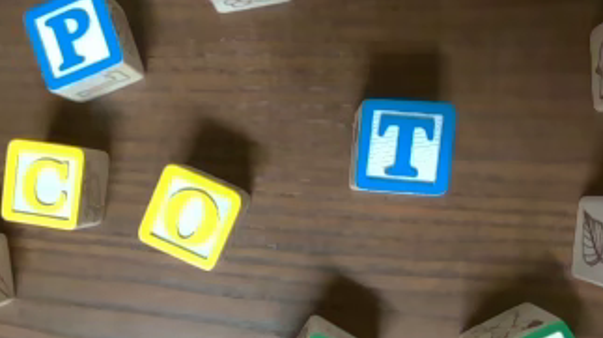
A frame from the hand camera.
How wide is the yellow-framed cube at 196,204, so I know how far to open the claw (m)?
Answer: 0.030 m
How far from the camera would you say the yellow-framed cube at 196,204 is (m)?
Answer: 0.213 m
